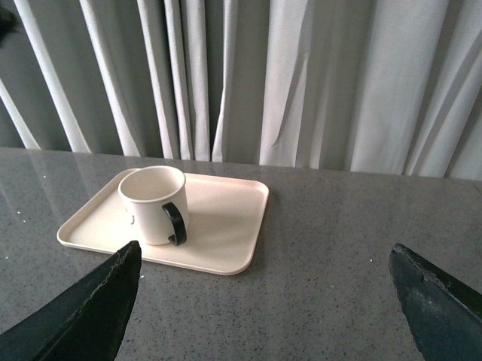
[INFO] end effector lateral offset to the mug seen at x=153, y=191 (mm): left by 144
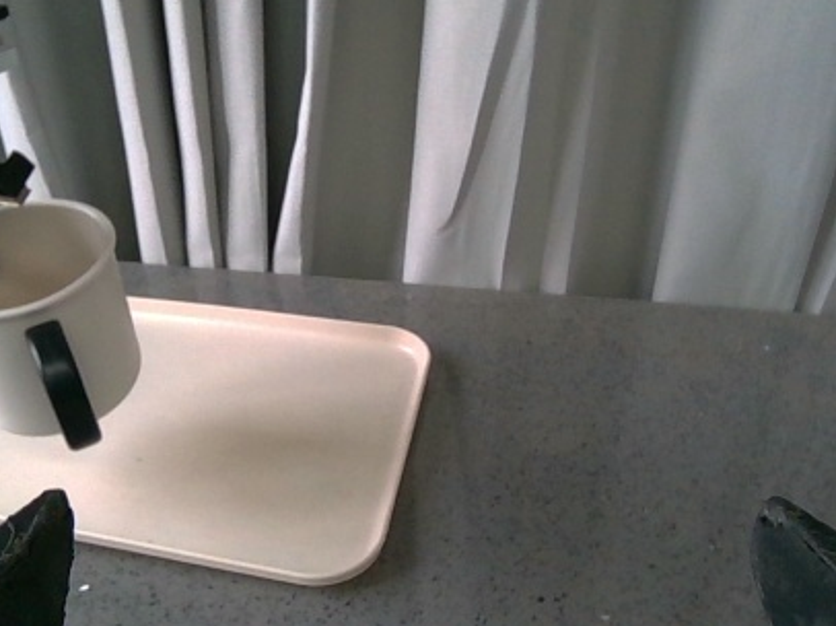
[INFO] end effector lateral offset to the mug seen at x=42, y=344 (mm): left by 144
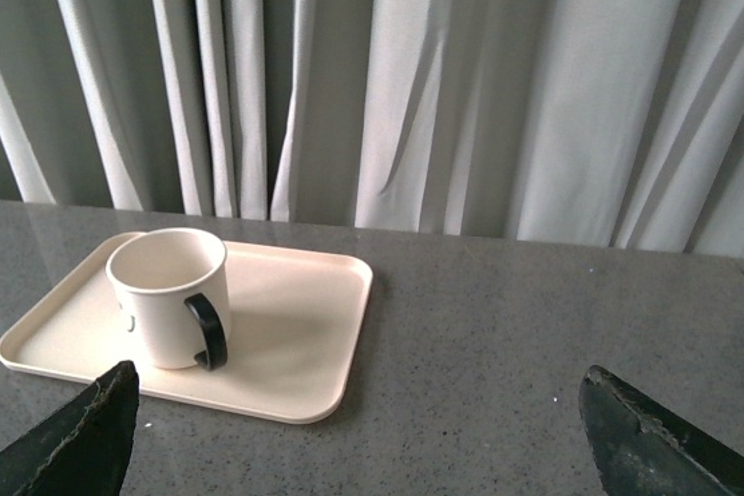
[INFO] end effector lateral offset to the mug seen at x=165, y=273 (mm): left by 140
